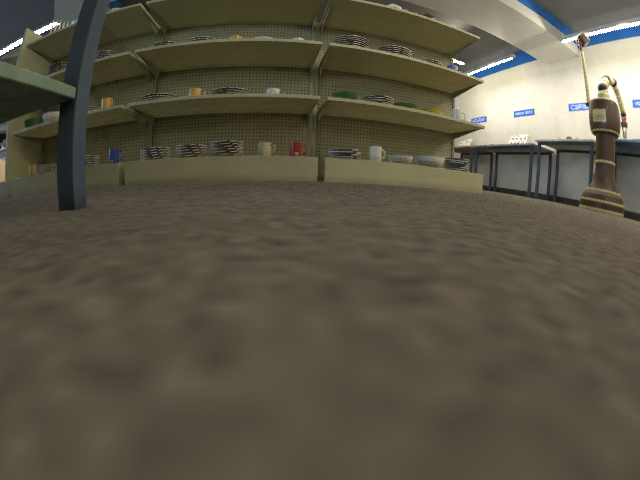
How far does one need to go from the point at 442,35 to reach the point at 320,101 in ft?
3.643

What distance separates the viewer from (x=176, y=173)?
1.385 metres

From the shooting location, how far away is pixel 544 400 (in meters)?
0.040

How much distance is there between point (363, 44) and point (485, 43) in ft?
13.335

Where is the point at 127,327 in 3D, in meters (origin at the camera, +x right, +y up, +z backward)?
(-0.057, -0.026, -0.066)

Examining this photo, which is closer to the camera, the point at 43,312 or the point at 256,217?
the point at 43,312

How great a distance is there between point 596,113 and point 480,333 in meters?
3.280

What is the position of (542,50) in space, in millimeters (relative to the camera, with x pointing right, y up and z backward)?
(3300, 2811, -2457)

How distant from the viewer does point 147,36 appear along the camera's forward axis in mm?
1437

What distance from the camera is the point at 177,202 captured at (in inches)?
15.26

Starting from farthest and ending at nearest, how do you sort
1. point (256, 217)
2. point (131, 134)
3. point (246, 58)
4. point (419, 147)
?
point (419, 147)
point (131, 134)
point (246, 58)
point (256, 217)

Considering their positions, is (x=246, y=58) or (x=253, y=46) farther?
(x=246, y=58)

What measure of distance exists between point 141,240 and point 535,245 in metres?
0.312

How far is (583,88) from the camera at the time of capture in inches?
88.66

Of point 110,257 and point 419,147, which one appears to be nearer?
point 110,257

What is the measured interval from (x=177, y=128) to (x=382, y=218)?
6.337 ft

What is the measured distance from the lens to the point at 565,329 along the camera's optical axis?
0.066 meters

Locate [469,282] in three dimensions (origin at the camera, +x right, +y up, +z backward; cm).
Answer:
(6.8, -1.9, -11.3)

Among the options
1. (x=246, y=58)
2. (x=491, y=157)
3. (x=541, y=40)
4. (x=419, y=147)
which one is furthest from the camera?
(x=491, y=157)

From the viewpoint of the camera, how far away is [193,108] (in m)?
1.511

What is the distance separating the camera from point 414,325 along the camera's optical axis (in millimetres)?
79

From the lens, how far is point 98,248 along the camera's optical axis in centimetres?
13.7

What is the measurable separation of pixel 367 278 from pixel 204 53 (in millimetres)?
1880
